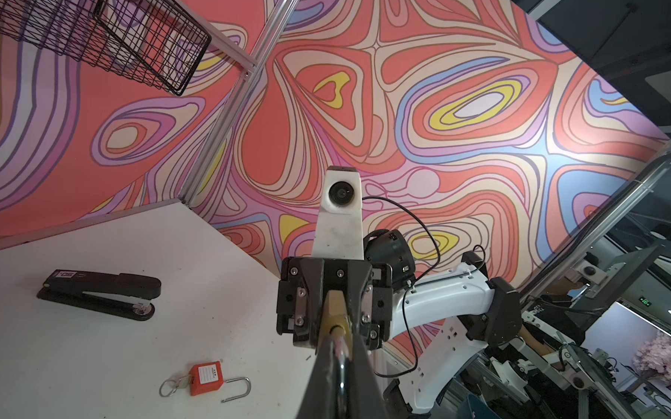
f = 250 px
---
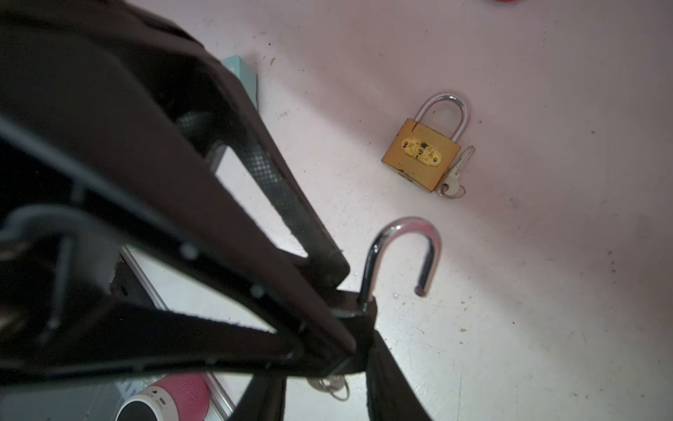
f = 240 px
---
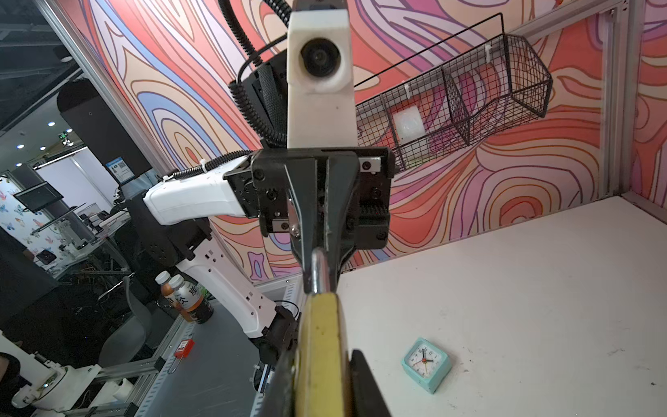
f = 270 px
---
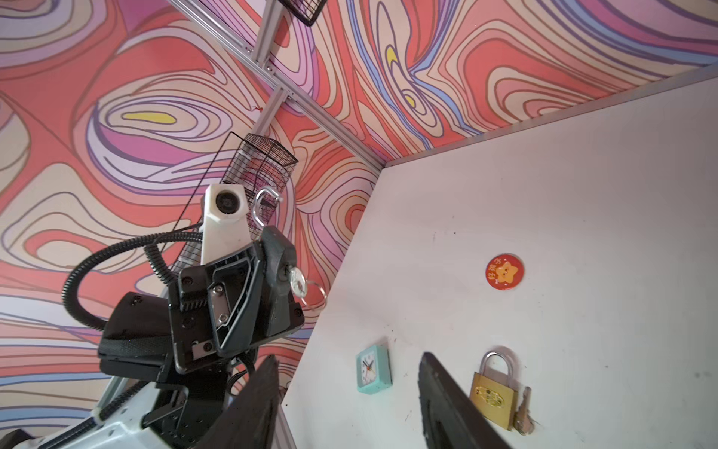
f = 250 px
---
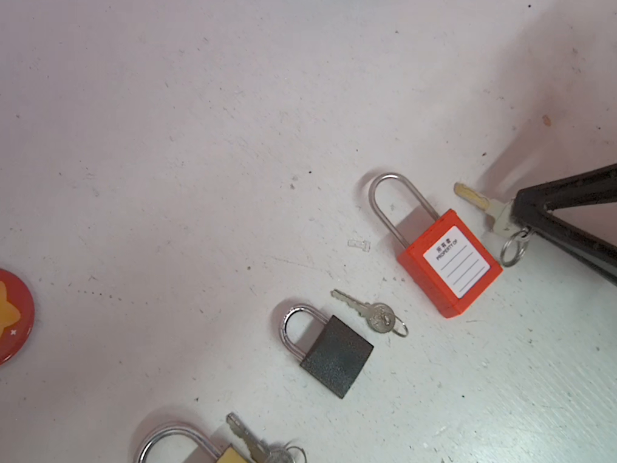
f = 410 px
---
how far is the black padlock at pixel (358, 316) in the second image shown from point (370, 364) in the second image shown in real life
I'd say 1.8 cm.

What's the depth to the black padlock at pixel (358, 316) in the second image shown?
Roughly 7.9 cm from the viewpoint.

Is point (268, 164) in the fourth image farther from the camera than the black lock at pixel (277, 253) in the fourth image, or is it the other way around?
Point (268, 164) in the fourth image is further away.

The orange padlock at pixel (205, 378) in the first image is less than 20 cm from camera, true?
No

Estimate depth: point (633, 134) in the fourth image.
Estimated at 31.6 cm.

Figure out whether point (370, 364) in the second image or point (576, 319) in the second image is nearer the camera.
Going with point (370, 364) in the second image.

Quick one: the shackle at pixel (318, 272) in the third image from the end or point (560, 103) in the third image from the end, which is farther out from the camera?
It's point (560, 103) in the third image from the end.

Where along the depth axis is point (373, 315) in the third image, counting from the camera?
I'd estimate 62.7 cm.

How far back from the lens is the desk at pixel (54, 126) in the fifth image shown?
Close to 24.8 cm.

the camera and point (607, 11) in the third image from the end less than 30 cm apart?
No

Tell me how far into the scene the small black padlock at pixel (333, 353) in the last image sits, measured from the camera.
Estimated at 21.4 cm.

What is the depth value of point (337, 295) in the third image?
The camera is 9.3 cm from point (337, 295) in the third image.

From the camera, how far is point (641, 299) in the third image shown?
45.4 cm or so.

